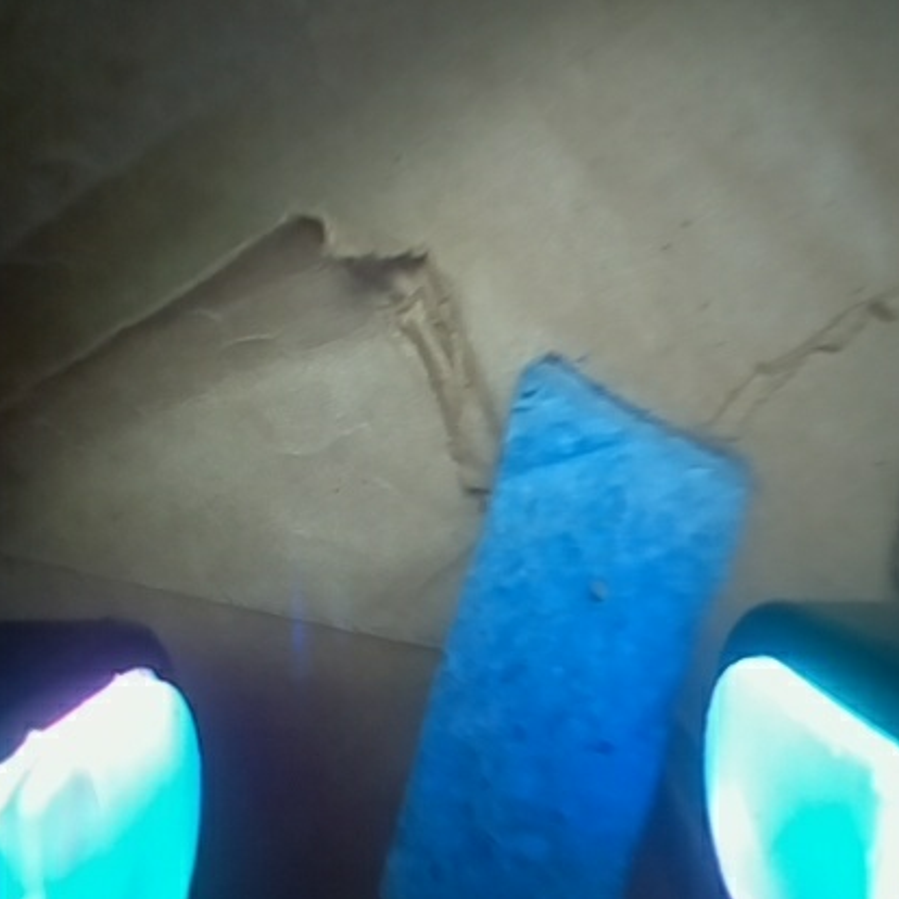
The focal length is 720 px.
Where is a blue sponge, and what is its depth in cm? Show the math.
Position in the image: (572, 648)
Edge pixels: (449, 634), (675, 697)
Size in the image = √((675 − 449)² + (697 − 634)²) = 235 px
True size ≈ 2.4 cm
Distance = focal length × true size / size in the image = 720 × 2.4 / 235 = 7.4 cm
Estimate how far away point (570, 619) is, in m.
0.07
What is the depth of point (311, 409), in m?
0.10
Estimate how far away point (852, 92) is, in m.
0.10
